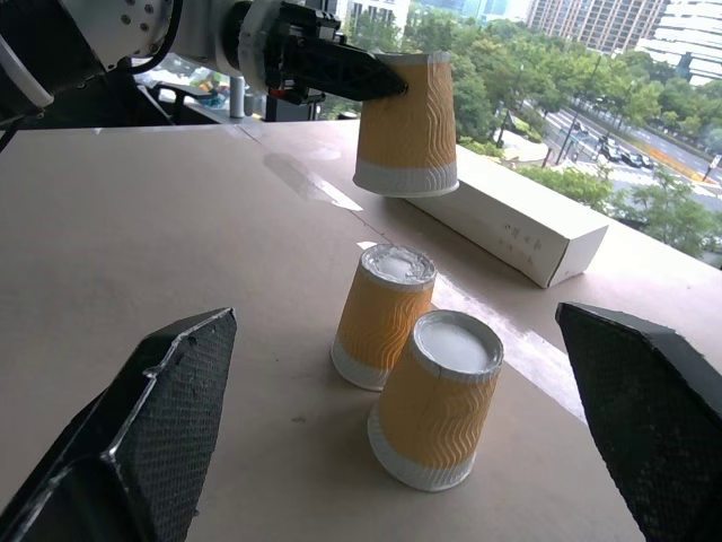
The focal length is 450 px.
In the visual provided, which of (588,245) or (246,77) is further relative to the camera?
(588,245)

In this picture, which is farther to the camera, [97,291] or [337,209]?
[337,209]

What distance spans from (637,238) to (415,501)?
50.7cm

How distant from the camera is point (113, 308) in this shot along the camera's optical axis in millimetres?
347

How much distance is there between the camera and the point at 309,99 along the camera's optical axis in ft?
1.019

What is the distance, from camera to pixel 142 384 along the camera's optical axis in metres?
0.065

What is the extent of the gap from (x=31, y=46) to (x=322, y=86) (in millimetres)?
166

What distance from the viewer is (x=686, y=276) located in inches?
20.28

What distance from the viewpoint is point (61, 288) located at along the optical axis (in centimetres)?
35.7

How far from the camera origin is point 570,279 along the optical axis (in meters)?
0.475

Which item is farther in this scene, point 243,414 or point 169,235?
point 169,235

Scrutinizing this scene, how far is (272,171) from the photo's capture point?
1.996 feet

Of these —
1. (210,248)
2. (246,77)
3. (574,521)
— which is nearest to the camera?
(574,521)

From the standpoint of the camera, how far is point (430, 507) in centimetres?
24.8

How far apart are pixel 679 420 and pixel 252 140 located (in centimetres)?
70.1

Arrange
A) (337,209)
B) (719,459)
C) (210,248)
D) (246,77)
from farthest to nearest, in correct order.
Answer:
(337,209) → (210,248) → (246,77) → (719,459)

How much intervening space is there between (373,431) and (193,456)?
0.218 meters

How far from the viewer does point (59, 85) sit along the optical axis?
0.876 ft

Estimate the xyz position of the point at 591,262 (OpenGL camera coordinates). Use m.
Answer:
(0.273, 0.011, -0.510)

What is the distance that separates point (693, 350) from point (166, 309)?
0.352 metres

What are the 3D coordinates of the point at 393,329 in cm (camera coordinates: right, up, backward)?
(2.5, -3.8, -29.7)

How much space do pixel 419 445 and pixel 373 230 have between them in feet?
0.977

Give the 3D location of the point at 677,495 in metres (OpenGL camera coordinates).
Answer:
(0.047, -0.033, -0.065)
